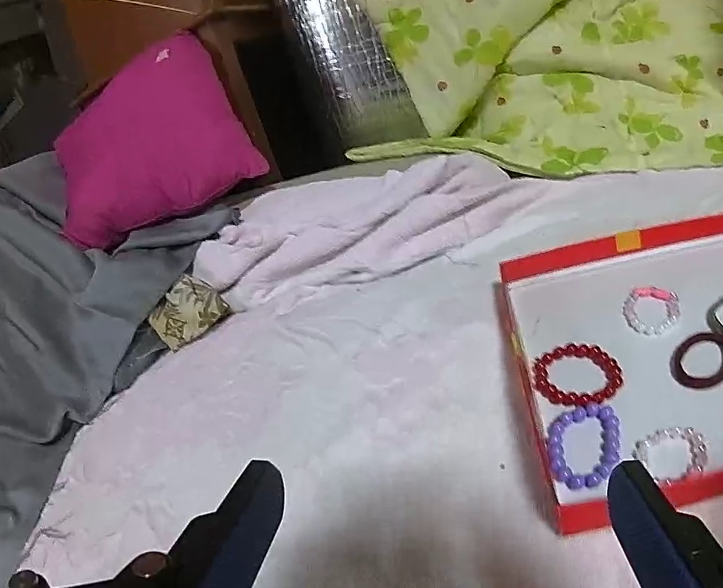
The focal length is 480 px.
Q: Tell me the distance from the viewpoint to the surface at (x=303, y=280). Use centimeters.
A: 64.2
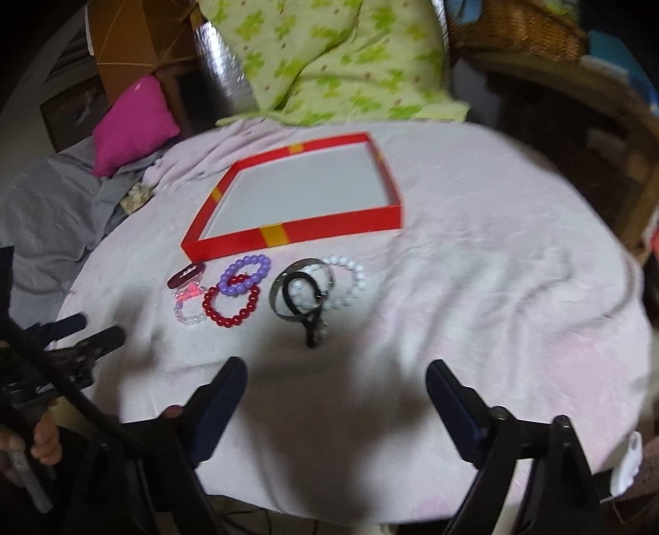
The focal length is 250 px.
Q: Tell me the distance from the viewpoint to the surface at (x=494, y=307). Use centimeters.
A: 18.6
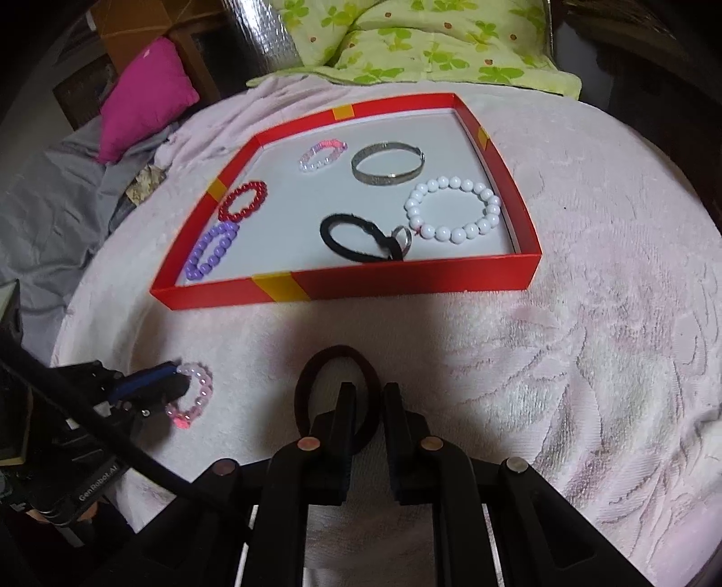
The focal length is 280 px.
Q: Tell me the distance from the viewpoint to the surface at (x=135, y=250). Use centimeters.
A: 29.6
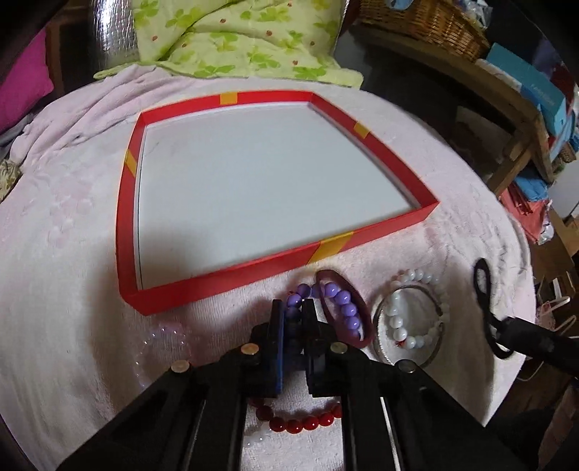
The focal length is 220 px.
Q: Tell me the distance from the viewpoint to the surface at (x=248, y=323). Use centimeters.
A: 12.7
